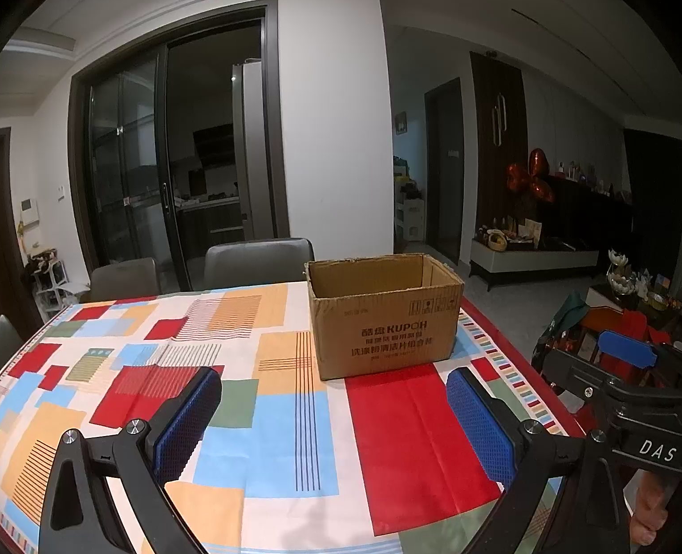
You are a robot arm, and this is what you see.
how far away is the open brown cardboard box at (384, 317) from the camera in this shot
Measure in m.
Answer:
0.390 m
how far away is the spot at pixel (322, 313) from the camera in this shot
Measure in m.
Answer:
0.372 m
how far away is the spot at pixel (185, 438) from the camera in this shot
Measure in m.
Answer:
0.071 m
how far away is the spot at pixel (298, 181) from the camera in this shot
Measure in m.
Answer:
1.416 m
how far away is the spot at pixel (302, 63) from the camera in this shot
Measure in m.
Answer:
1.151 m
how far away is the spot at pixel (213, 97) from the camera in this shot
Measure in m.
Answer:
2.815 m
